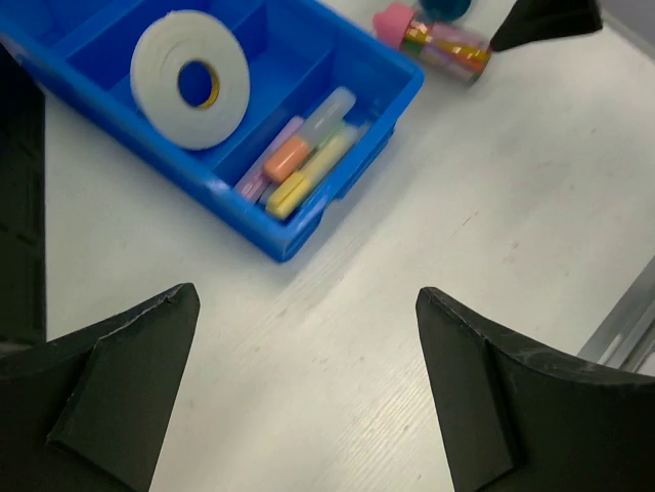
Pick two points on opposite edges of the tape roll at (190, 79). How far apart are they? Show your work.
Actual size ≈ 10.6 cm
Opposite edges: (145, 32), (238, 125)
Apparent size = √((238 − 145)² + (125 − 32)²) = 132 px
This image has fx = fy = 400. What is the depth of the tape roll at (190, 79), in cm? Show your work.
Distance = focal length × actual size / apparent size = 400 × 10.6 / 132 = 32.1 cm
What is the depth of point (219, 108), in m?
0.363
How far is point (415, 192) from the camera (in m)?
0.400
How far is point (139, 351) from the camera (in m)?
0.105
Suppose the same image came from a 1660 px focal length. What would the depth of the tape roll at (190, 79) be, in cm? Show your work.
Distance = focal length × actual size / apparent size = 1660 × 10.6 / 132 = 133.3 cm
